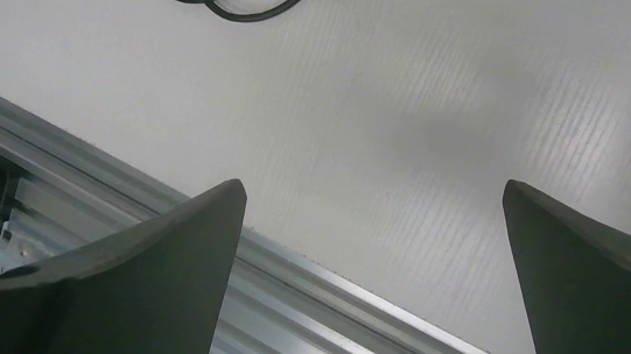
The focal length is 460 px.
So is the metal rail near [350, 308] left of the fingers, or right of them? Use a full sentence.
The lateral correction needed for the metal rail near [350, 308] is to the left.
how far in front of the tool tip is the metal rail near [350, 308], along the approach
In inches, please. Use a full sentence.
The gripper's remaining advance to be level with the metal rail near [350, 308] is 1.3 in.
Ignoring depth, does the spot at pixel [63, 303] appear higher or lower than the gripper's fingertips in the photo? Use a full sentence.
In the photo, the spot at pixel [63, 303] appears lower than the gripper's fingertips.
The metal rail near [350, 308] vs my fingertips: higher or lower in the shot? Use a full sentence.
The metal rail near [350, 308] is lower in the shot.
